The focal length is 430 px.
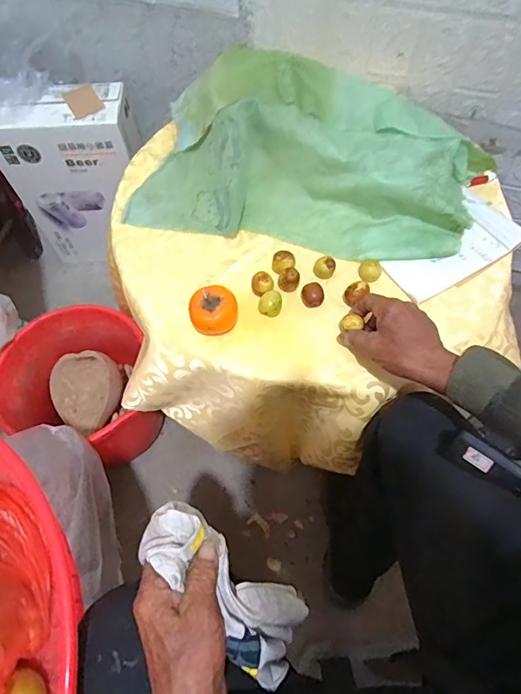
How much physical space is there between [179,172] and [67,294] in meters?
0.645

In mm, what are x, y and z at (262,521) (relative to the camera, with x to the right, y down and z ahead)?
(4, 347, 849)

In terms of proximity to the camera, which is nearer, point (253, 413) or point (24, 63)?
point (253, 413)

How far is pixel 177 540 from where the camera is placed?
0.362 m

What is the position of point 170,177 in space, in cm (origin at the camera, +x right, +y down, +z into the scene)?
(-13.7, -25.6, 64.9)

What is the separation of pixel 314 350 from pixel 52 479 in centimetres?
40.2

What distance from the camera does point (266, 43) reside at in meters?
0.748

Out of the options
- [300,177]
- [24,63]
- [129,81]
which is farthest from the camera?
[129,81]

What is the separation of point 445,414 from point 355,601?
513mm

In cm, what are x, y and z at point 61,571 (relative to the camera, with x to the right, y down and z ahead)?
(-17.8, 20.0, 38.2)

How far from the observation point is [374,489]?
1.604ft

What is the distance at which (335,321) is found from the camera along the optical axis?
1.830 ft

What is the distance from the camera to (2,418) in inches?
27.85

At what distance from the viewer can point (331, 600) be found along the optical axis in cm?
80.3

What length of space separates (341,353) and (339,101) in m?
0.385

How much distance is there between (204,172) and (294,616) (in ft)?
1.903

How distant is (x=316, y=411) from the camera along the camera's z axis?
1.954ft

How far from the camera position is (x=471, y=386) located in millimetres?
391

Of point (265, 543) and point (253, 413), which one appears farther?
point (265, 543)

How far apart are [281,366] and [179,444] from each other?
1.591ft

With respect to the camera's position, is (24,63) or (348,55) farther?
(24,63)

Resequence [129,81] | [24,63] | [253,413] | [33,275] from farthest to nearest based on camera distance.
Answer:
[33,275]
[129,81]
[24,63]
[253,413]

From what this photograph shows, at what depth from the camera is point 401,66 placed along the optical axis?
2.389ft
